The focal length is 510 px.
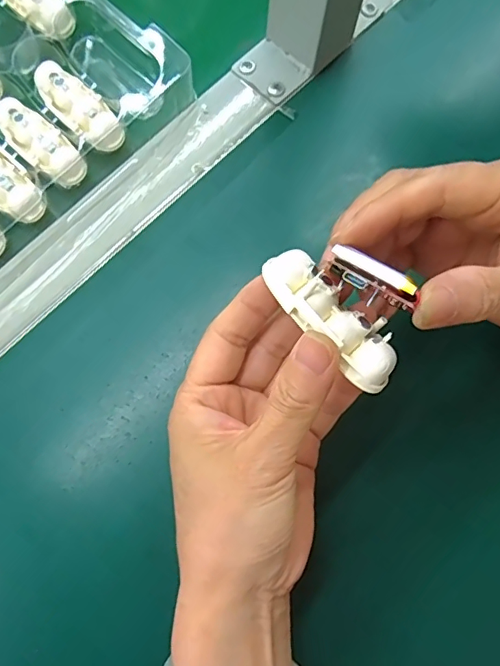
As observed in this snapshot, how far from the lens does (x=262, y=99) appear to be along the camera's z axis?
0.318m

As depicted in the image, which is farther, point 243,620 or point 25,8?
point 25,8

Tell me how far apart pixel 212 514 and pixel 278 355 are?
0.243ft

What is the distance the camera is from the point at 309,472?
0.223 meters

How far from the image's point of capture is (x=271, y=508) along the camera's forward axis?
18.4cm

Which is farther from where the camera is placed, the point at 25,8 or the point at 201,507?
the point at 25,8

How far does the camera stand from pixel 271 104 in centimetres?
31.7

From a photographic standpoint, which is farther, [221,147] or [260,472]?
[221,147]

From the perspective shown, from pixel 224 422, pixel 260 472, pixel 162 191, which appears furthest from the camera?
pixel 162 191

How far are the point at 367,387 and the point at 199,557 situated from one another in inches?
3.54

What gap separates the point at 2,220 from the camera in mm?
286

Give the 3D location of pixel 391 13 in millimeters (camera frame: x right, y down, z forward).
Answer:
(89, -202, 339)

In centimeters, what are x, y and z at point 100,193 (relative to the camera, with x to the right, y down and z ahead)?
(-8.7, -8.1, 29.6)

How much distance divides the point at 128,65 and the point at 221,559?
0.285 meters

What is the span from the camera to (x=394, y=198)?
188 millimetres

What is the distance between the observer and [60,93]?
11.57 inches

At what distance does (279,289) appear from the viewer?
19.5cm

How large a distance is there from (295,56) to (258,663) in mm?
325

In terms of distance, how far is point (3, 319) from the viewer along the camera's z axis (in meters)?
0.273

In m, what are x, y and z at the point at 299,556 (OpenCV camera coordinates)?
(0.021, 0.093, 0.206)

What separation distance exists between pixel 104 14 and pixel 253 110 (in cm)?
10.0

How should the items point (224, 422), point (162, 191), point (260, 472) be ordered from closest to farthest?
point (260, 472) → point (224, 422) → point (162, 191)
